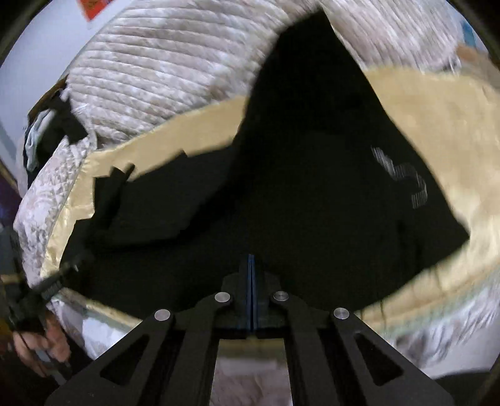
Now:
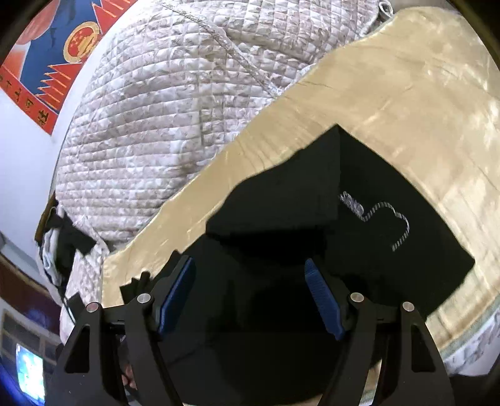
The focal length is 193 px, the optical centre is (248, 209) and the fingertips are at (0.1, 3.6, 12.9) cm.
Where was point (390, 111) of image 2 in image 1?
[427, 128]
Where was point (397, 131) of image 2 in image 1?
[428, 140]
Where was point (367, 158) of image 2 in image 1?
[397, 135]
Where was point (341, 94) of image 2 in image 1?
[390, 97]
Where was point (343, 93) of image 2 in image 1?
[393, 98]
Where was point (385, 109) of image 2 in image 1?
[424, 125]
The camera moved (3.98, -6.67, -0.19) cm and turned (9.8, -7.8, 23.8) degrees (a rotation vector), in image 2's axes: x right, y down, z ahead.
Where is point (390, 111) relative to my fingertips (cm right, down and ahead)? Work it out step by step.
Same point in image 1: (427, 128)
Lens distortion: too large to triangulate
Estimated depth: about 15.1 cm
Right of the camera: about 16.0 cm
Down from the camera: about -11.0 cm
Offset = (right, down, depth) - fingertips = (16.0, -11.0, 15.1) - (0.1, 3.6, 12.9) = (15.9, -14.6, 2.2) cm
Would the fingertips close on that exact spot? no
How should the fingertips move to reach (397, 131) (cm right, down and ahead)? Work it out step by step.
Same point in image 1: (428, 140)
Lens distortion: too large to triangulate
Estimated depth: about 13.6 cm
Right of the camera: about 14.8 cm
Down from the camera: about -7.8 cm
Offset = (right, down, depth) - fingertips = (14.8, -7.8, 13.6) - (0.1, 3.6, 12.9) = (14.7, -11.4, 0.7) cm
Would the fingertips close on that exact spot? no
